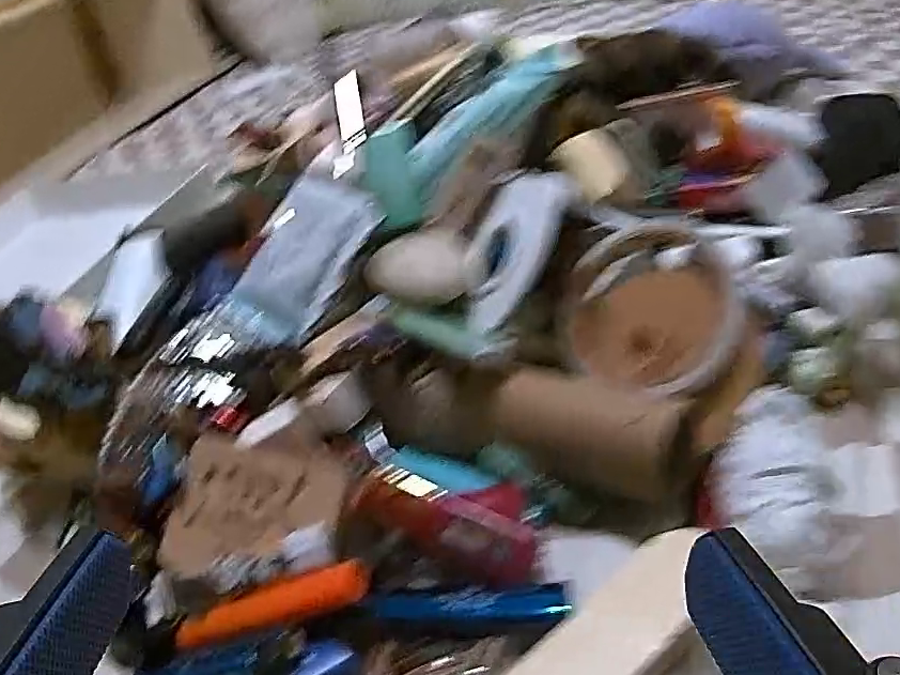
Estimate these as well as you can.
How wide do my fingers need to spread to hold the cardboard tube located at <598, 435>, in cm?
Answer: 4.2
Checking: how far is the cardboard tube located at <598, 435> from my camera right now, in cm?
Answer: 24.6
